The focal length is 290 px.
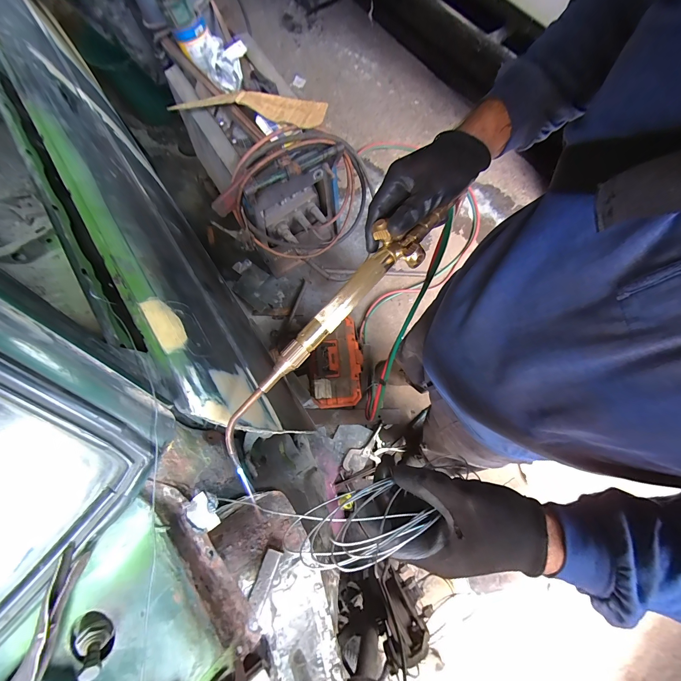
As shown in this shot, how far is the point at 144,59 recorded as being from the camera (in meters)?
1.153

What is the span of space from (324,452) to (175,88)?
1457 mm

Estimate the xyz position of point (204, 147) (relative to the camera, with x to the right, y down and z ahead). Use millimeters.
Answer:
(-473, -669, 1007)

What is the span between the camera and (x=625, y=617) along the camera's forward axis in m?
0.215

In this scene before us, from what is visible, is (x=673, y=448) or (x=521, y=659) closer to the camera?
(x=673, y=448)

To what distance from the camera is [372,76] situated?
2.012 metres

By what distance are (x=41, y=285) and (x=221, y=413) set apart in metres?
1.349

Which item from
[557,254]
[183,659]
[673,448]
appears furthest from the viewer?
[183,659]

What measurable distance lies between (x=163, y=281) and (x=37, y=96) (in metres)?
0.418

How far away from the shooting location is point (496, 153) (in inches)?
14.01

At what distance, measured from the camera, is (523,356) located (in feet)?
0.878

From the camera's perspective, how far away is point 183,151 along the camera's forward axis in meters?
1.709

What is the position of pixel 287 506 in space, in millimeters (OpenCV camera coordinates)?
(-78, 248, 433)

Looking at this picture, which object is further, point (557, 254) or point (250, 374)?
point (250, 374)

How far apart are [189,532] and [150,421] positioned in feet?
0.428

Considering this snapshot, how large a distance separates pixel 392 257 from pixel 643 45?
0.227 meters

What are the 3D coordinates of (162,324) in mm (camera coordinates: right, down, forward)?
(-232, -21, 378)

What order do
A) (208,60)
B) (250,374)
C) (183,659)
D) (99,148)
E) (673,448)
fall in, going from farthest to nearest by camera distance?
(208,60) → (99,148) → (250,374) → (183,659) → (673,448)

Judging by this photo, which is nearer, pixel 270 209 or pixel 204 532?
pixel 204 532

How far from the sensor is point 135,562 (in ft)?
0.937

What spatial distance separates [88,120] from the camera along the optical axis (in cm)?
58.7

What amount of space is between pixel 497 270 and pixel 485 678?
1.930 m

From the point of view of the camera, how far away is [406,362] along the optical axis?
91.4 cm
